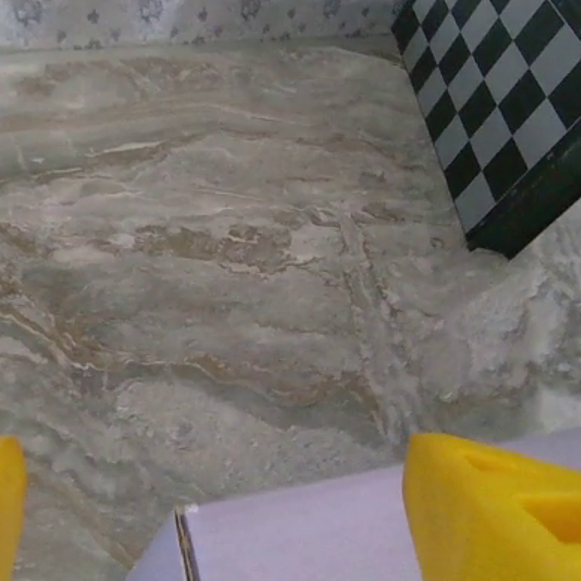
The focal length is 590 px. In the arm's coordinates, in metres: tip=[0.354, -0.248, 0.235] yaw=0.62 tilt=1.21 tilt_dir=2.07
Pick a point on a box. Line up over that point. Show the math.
Box: pixel (347, 547)
Where the gripper would land: below the image
Offset right in the image ≈ 0.061 m
Offset up in the image ≈ 0.012 m
Image right, in the arm's axes = (cos(yaw), sin(yaw)) = (cos(0.62), sin(0.62)) = (0.814, 0.581)
Image up, in the arm's axes = (-sin(yaw), cos(yaw)) = (-0.581, 0.814)
Move = offset right × image right + offset up × image up = 0.061 × (0.814, 0.581) + 0.012 × (-0.581, 0.814) = (0.043, 0.045) m
Goal = tip + move = (0.354, -0.248) + (0.043, 0.045) = (0.397, -0.203) m
Distance to move = √(0.043² + 0.045²) = 0.062 m
Lined up before the move (within 0.02 m)? 0.062 ≥ 0.02, so no
